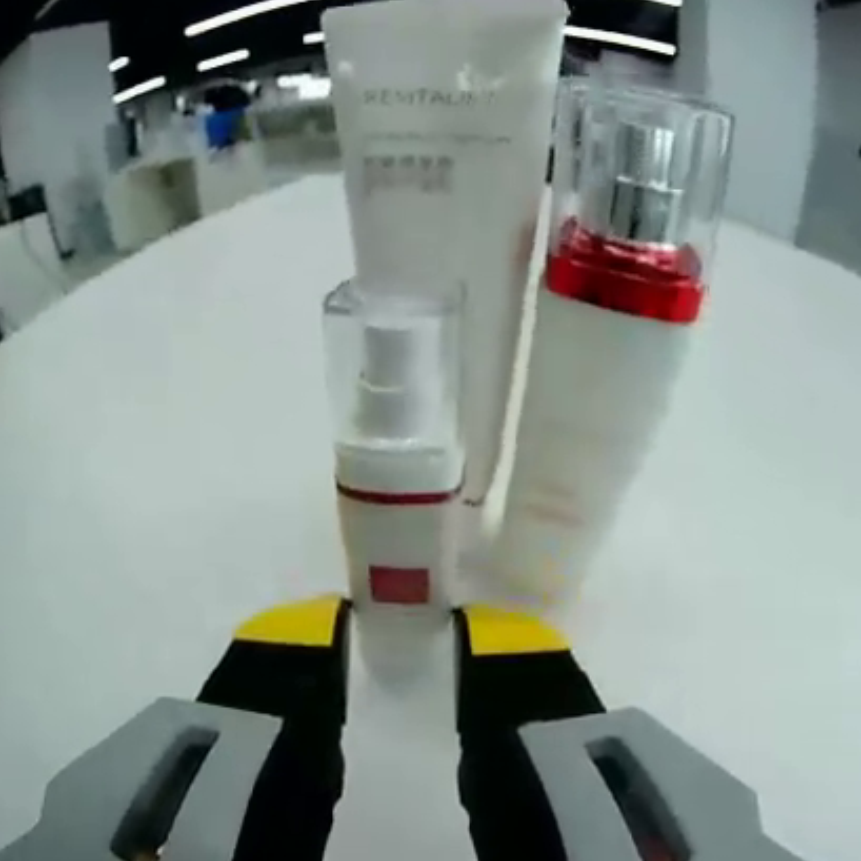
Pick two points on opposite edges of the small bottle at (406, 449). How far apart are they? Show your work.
Real size ≈ 2.3 cm
Edges: (335, 451), (461, 449)
Size in pixels = √((461 − 335)² + (451 − 449)²) = 126 px
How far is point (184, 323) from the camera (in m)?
0.354
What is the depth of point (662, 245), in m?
0.078
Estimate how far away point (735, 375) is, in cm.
26.5
